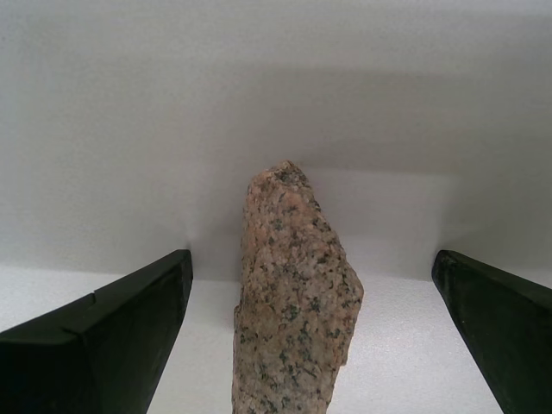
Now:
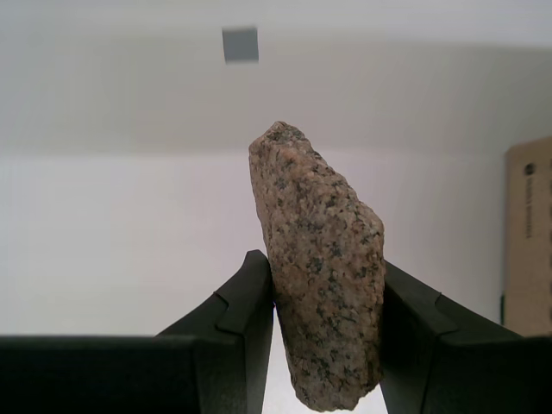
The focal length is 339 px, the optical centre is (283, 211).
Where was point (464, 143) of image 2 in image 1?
out of view
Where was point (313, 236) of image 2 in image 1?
moved
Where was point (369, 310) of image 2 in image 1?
on the gripper
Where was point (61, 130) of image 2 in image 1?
out of view
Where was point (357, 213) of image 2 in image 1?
moved
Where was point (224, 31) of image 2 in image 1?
out of view
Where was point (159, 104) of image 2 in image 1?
out of view
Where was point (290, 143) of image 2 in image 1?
moved
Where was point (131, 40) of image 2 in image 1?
out of view
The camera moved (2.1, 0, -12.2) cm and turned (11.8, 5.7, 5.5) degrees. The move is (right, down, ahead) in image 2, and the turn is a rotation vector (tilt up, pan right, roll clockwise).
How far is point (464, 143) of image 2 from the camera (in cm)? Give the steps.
Same point in image 1: out of view, so can't triangulate
Depth by eye ≈ 24.0 cm
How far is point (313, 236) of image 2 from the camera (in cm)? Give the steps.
Same point in image 1: it moved, so can't triangulate
Depth by eye ≈ 7.8 cm
